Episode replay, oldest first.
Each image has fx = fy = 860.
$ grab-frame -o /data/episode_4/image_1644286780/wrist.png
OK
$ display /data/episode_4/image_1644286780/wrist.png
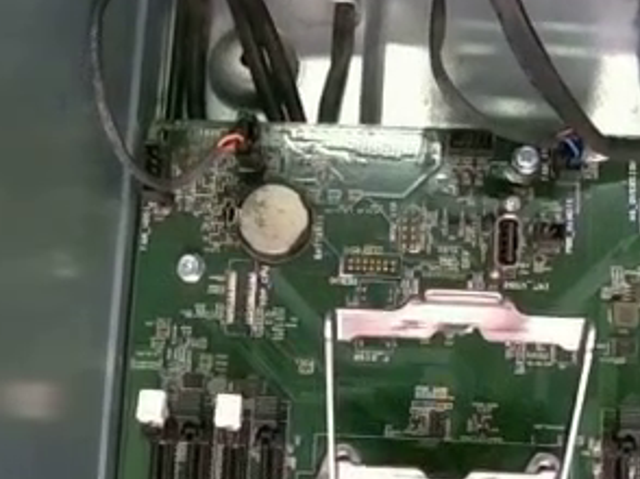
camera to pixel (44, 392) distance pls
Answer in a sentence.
The estimated depth of pixel (44, 392) from the camera is 202 mm.

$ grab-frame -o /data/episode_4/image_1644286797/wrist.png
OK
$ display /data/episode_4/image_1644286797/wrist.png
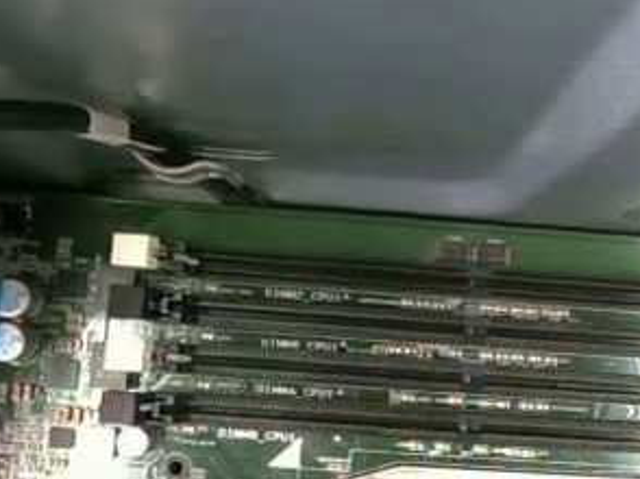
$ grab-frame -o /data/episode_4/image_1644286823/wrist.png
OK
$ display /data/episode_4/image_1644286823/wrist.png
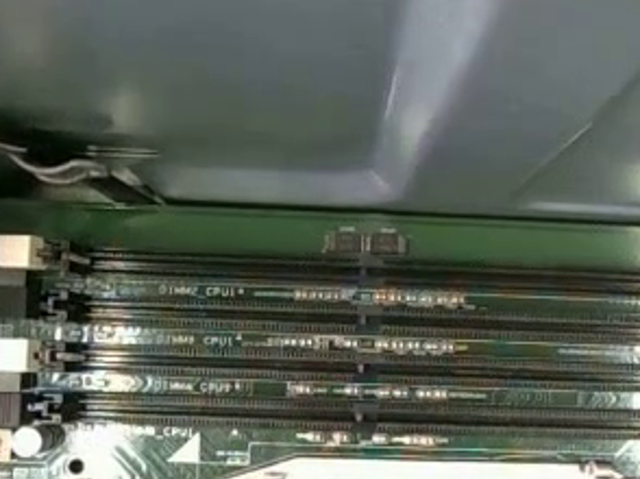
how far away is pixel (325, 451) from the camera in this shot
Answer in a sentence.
The z-distance from the camera to pixel (325, 451) is 182 mm.

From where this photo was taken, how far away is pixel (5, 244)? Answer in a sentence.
The camera is separated from pixel (5, 244) by 172 mm.

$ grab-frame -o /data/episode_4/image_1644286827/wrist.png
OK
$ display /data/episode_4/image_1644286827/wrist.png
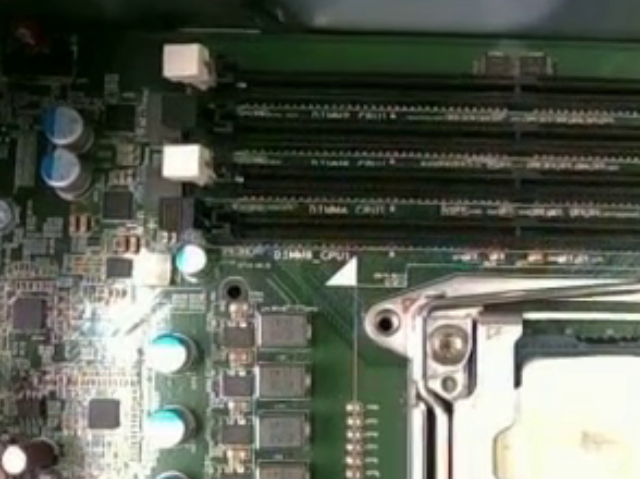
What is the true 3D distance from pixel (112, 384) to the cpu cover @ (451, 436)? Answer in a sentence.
A straight line from pixel (112, 384) to the cpu cover @ (451, 436) would be 72 mm long.

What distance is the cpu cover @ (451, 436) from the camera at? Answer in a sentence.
From the viewpoint of this photo, the cpu cover @ (451, 436) is 173 mm away.

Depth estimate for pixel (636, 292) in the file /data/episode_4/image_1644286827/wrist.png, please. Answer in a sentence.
The distance from the camera to pixel (636, 292) in the file /data/episode_4/image_1644286827/wrist.png comes out to 180 mm.

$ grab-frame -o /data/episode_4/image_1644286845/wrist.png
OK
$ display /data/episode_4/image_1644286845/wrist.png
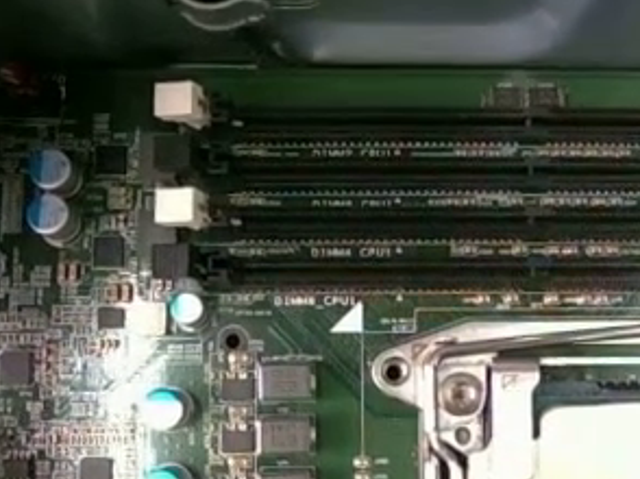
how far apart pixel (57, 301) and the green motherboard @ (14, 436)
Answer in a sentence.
Measured in 3D, the distance from pixel (57, 301) to the green motherboard @ (14, 436) is 28 mm.

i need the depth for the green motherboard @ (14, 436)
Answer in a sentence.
The green motherboard @ (14, 436) appears at a camera distance of 171 mm.

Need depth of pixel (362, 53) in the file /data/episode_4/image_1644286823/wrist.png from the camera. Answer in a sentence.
Pixel (362, 53) in the file /data/episode_4/image_1644286823/wrist.png has a depth from the camera of 111 mm.

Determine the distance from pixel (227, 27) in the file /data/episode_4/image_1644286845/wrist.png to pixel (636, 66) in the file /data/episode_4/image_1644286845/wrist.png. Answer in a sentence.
Pixel (636, 66) in the file /data/episode_4/image_1644286845/wrist.png lies at a distance from pixel (227, 27) in the file /data/episode_4/image_1644286845/wrist.png of about 85 mm.

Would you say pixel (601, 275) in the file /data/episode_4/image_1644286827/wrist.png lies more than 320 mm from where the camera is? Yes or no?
no

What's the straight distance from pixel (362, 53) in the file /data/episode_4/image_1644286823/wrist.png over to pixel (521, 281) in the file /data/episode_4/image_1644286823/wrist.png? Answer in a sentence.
The direct distance between pixel (362, 53) in the file /data/episode_4/image_1644286823/wrist.png and pixel (521, 281) in the file /data/episode_4/image_1644286823/wrist.png works out to 90 mm.

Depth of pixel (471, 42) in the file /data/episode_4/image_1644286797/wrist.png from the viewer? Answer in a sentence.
Seen from the camera, pixel (471, 42) in the file /data/episode_4/image_1644286797/wrist.png lies at a depth of 99 mm.

